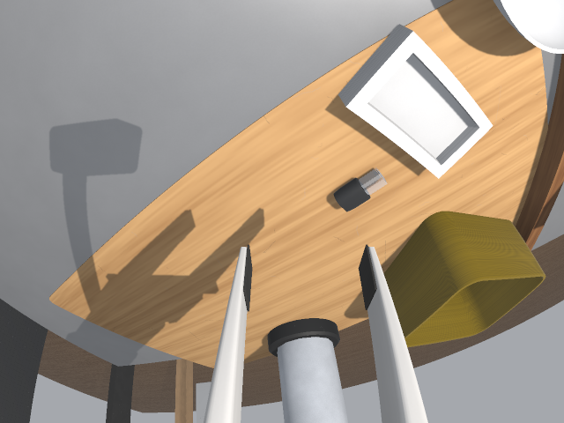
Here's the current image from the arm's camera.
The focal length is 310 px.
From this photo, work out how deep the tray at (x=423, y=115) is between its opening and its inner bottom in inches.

~0.3 inches.

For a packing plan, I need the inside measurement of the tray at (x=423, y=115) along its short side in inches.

~1.4 inches.

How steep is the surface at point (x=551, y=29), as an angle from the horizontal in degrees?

~57 deg.

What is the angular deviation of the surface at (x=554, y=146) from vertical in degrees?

~0 deg.

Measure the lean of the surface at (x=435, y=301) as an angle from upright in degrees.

~0 deg.

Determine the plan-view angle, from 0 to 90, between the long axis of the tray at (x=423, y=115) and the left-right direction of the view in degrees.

~35 deg.

